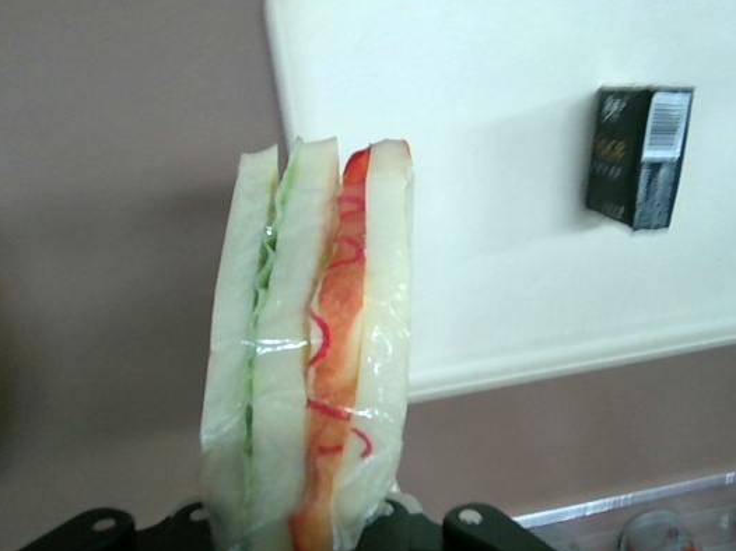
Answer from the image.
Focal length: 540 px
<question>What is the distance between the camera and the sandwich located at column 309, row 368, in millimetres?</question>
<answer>103 millimetres</answer>
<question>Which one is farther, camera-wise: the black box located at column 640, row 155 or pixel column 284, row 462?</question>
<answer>the black box located at column 640, row 155</answer>
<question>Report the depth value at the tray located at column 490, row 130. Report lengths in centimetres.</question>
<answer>31.4 centimetres</answer>
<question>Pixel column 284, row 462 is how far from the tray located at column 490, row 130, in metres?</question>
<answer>0.261 metres</answer>
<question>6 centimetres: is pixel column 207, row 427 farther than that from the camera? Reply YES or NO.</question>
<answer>YES</answer>
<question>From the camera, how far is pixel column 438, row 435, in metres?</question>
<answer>0.377 metres</answer>
